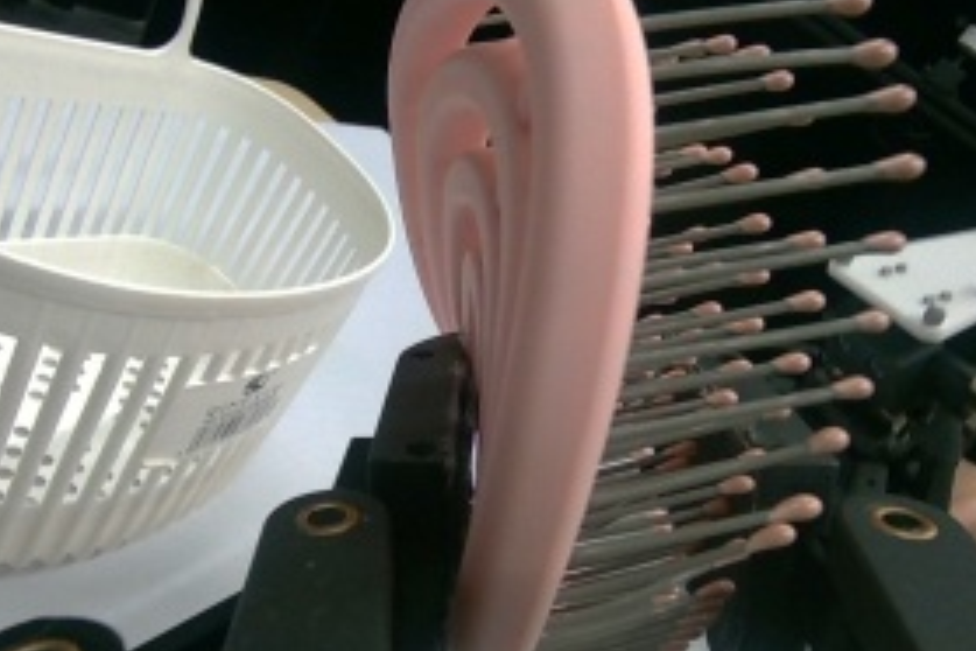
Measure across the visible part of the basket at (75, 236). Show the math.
Physical size ≈ 14.5 cm
Edges: (76, 40), (76, 558)
Size in pixels = 558 − 40 = 518 px
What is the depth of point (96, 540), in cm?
20.2
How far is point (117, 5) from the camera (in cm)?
220.1
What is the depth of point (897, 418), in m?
0.28
